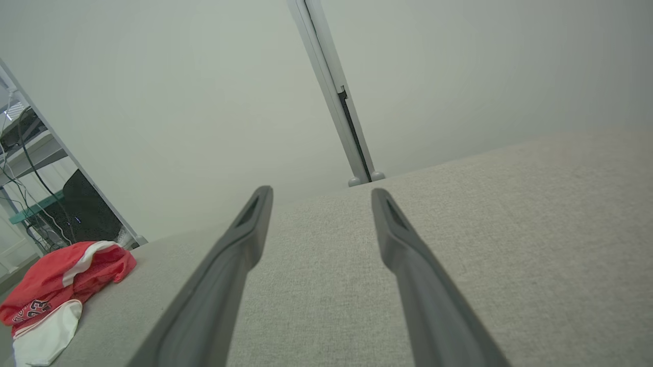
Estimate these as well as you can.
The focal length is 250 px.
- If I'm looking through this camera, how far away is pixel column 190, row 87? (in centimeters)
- Approximately 69.2 cm.
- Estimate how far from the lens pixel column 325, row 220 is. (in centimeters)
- I'd say 36.7 cm.
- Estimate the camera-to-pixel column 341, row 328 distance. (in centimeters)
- 21.0 cm.
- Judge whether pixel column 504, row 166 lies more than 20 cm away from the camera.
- yep
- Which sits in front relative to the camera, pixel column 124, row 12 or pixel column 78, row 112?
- That would be pixel column 124, row 12.
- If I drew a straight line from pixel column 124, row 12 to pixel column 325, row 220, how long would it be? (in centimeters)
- Best guess: 77.3 cm.
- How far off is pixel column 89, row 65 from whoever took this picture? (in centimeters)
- Close to 71.1 cm.
